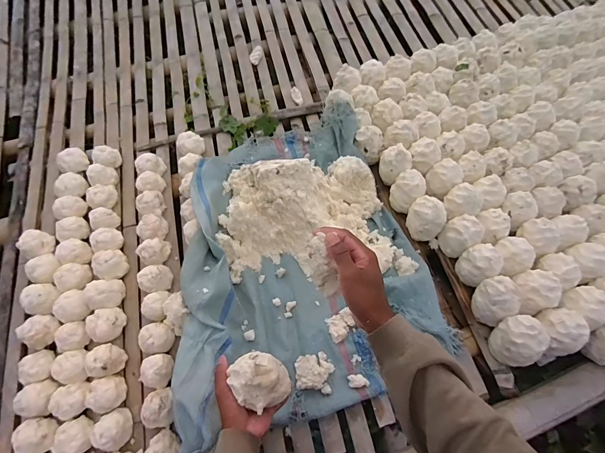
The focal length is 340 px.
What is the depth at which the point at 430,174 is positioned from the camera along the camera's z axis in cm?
90.6

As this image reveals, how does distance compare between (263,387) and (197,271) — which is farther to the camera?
(197,271)

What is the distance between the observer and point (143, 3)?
1338 millimetres

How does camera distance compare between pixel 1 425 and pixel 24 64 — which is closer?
pixel 1 425

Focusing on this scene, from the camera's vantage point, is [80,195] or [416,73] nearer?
[80,195]

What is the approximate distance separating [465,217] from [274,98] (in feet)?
2.318

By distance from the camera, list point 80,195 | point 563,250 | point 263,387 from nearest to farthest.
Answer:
point 263,387, point 563,250, point 80,195

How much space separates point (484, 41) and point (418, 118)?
49.8cm

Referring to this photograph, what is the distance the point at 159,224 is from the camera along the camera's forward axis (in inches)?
33.68

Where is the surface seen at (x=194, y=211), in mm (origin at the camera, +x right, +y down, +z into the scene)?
(-265, -37, 831)

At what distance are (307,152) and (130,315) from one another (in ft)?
2.090

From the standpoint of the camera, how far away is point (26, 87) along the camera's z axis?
113.3 centimetres

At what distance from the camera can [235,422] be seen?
0.520 meters

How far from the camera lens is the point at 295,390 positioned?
708 millimetres

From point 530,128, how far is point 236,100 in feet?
2.958

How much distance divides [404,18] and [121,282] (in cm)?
137.7

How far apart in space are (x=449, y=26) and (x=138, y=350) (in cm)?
156.8

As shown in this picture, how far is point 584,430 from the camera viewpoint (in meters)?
1.288

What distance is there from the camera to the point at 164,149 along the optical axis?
3.345 feet

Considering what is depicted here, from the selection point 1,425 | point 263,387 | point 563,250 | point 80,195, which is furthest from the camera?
point 80,195

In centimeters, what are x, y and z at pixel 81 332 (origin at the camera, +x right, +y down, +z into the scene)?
(-48.4, 23.2, 74.3)

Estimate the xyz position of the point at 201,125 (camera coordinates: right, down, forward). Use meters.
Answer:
(-0.321, -0.318, 1.071)

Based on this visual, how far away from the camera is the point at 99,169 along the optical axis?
36.55 inches
